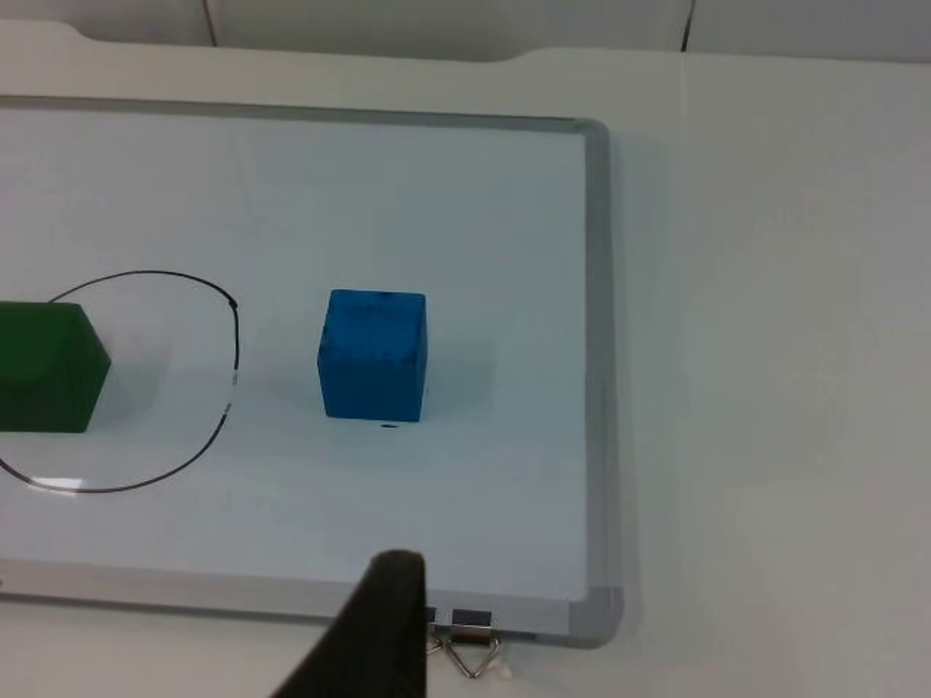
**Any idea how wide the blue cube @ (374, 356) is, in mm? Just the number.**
54

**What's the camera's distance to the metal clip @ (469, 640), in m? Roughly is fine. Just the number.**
0.39

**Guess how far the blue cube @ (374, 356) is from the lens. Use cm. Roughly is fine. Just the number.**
43

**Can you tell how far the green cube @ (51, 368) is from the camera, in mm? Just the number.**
433

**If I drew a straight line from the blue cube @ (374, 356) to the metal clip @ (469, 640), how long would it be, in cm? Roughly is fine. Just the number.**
14

